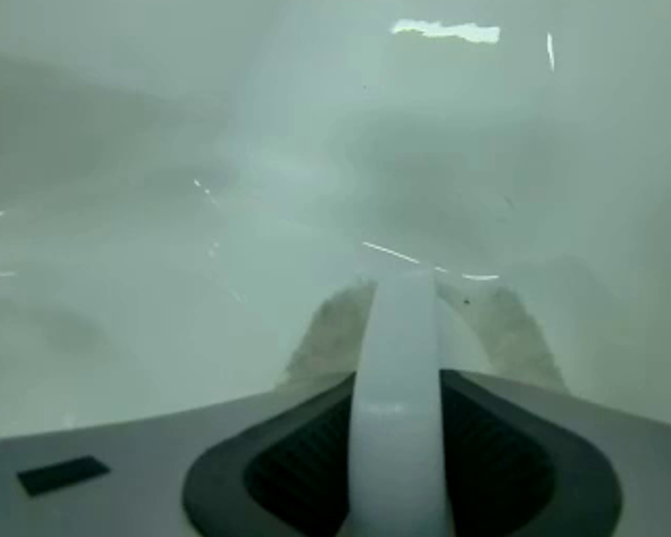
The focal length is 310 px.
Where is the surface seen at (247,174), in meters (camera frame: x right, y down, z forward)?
(-0.117, -0.119, 0.406)

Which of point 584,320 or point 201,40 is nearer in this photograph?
point 584,320

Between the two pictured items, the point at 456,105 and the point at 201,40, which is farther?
the point at 201,40

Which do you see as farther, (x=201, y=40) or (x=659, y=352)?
(x=201, y=40)

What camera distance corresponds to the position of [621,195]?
0.659 ft

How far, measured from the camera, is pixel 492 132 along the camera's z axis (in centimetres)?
26.1

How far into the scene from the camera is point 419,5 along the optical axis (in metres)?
0.302

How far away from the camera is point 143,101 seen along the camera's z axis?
378 mm

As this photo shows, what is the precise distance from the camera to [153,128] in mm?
399

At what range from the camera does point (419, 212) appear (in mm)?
298

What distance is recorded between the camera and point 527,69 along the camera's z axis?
0.789 ft

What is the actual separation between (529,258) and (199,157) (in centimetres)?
43.2

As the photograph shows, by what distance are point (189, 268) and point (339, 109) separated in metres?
0.270

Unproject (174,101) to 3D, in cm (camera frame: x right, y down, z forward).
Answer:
(-23.8, -22.4, 40.3)

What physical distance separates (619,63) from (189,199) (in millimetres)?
534

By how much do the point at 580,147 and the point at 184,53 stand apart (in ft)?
1.688

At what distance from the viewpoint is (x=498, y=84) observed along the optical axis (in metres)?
0.257
